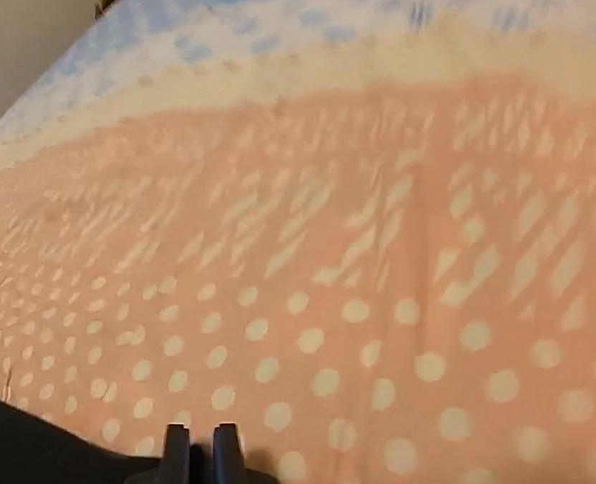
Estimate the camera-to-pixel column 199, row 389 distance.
15.7cm
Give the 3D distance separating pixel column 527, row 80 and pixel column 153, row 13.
61.5cm
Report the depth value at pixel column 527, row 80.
20.9cm
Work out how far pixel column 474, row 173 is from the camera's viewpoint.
17.8cm
